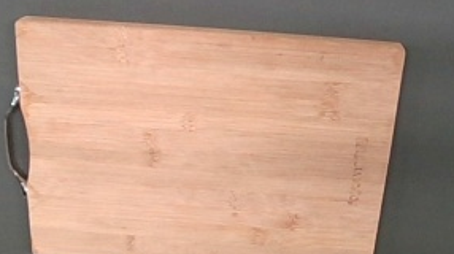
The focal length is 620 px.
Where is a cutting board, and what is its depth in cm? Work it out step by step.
Position in the image: (192, 150)
Opposite edges: (29, 137), (388, 163)
Size in the image = √((388 - 29)² + (163 - 137)²) = 360 px
Actual size ≈ 32.6 cm
Distance = focal length · actual size / size in the image = 620 · 32.6 / 360 = 56.1 cm
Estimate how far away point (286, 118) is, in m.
0.54
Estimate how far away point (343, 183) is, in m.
0.56
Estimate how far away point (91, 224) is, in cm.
58.7
